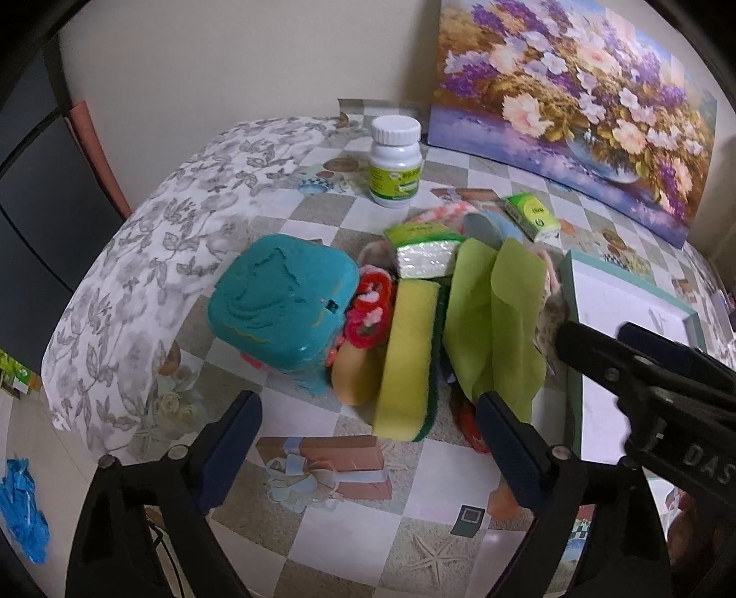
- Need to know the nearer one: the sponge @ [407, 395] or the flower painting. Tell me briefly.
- Going with the sponge.
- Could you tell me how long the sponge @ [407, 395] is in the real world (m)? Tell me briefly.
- 0.094 m.
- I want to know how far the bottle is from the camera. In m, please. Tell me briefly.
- About 0.254 m from the camera.
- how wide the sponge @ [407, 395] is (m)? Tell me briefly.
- Just about 0.029 m.
